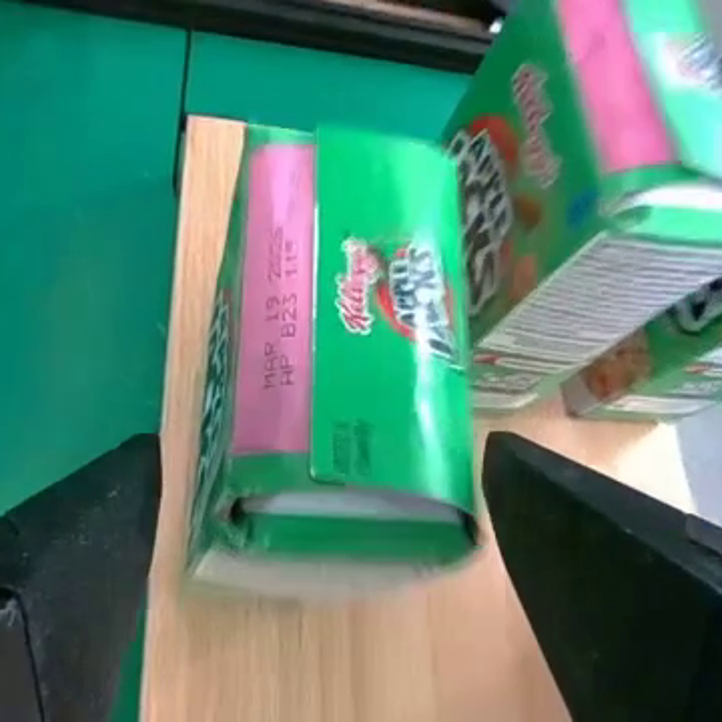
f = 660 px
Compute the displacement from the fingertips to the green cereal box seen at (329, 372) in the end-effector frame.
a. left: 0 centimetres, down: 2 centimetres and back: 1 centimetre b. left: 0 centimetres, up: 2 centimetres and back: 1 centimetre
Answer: b.
